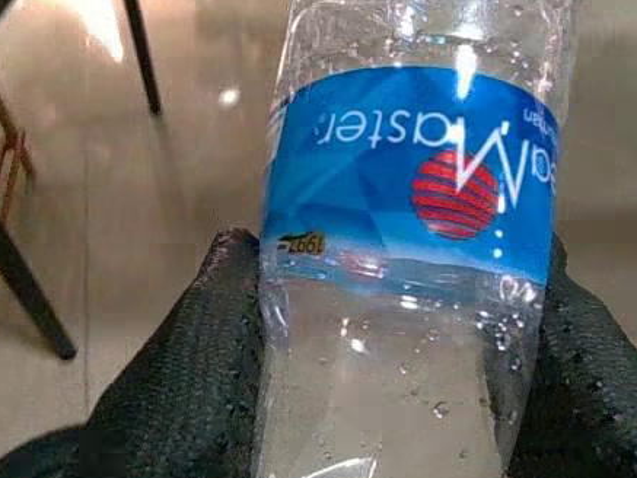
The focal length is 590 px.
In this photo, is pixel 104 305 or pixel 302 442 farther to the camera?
pixel 104 305

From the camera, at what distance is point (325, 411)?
0.075 meters

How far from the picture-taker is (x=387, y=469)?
7.6 centimetres

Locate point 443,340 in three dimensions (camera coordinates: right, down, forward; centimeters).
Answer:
(1.5, 1.2, 6.9)

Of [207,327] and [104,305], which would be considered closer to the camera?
[207,327]

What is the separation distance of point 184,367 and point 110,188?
0.994 metres

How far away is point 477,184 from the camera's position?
0.224 feet

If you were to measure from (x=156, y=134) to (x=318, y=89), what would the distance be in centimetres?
104.4

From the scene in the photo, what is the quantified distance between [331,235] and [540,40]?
0.040 m

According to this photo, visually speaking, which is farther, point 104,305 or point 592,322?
point 104,305

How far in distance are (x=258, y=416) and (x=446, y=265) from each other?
0.103 ft

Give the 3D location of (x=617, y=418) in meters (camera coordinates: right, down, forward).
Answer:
(0.030, 0.018, 0.059)

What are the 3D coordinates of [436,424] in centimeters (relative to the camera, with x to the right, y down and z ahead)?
(1.4, 2.2, 7.2)

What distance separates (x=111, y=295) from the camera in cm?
88.1

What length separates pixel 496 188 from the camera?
0.069 m

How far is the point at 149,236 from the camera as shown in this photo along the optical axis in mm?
935

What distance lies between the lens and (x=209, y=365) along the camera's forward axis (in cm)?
6.4

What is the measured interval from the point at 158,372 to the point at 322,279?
2.1 cm

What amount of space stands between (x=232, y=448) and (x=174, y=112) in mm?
1096

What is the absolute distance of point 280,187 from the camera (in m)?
0.076

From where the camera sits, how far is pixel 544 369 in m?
0.070
